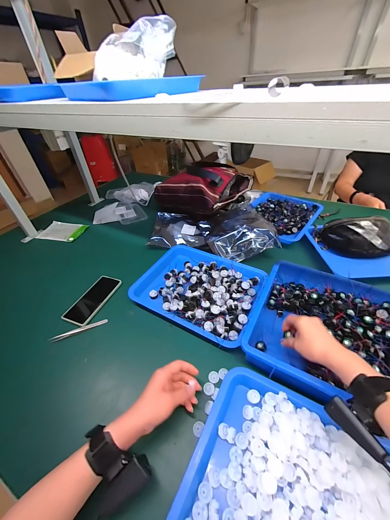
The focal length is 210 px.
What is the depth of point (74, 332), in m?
0.497
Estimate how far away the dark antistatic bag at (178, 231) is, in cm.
78.9
